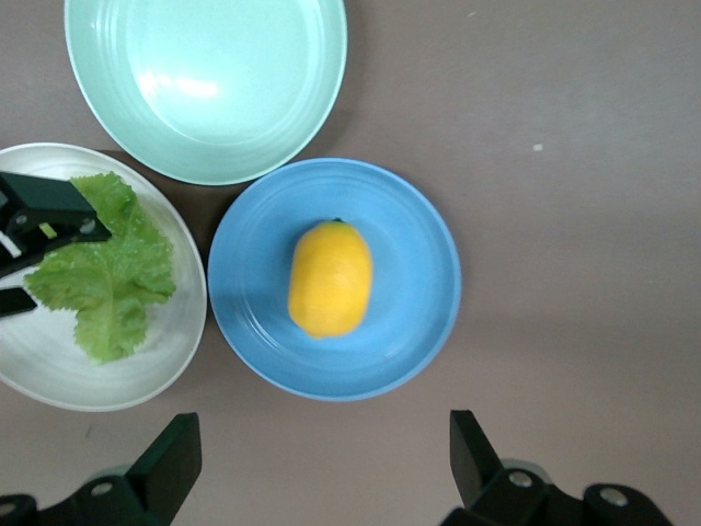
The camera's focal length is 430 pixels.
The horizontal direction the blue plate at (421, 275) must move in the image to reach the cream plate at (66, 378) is left.
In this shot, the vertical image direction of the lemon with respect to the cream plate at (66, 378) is up.
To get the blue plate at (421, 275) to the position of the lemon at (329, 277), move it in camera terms 0.070 m to the left, 0.000 m down and 0.051 m back.
